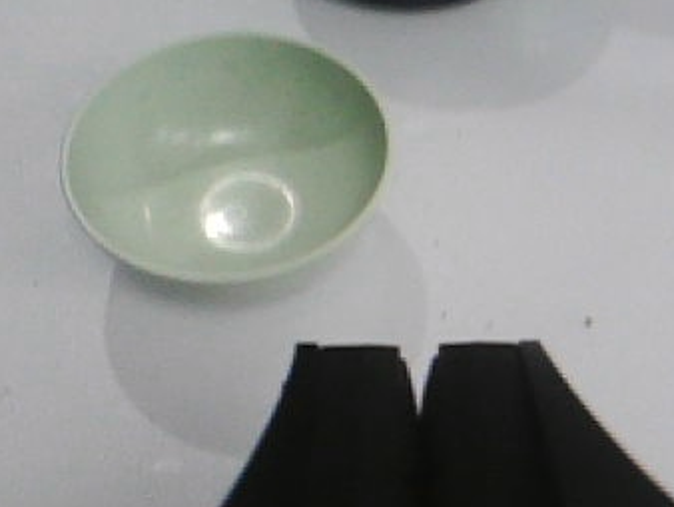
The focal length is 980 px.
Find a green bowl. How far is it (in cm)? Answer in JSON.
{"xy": [228, 160], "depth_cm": 47.8}
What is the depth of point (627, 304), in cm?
43.7
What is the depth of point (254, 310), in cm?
42.5
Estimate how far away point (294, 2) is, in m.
0.548
